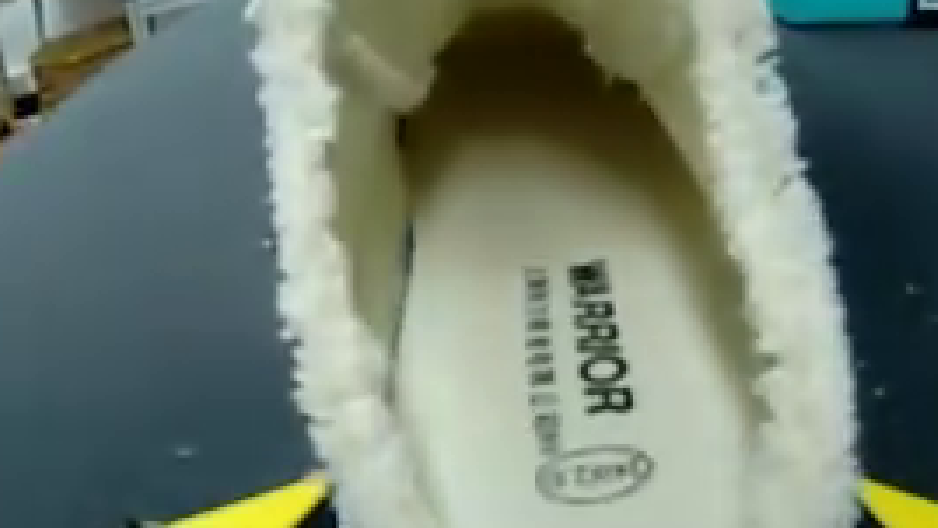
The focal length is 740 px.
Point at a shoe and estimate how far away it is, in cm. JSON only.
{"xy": [432, 26], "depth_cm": 14.8}
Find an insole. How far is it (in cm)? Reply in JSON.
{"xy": [572, 347], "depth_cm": 12.5}
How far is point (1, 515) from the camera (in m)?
0.113
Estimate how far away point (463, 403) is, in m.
0.113
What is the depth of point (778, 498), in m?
0.071
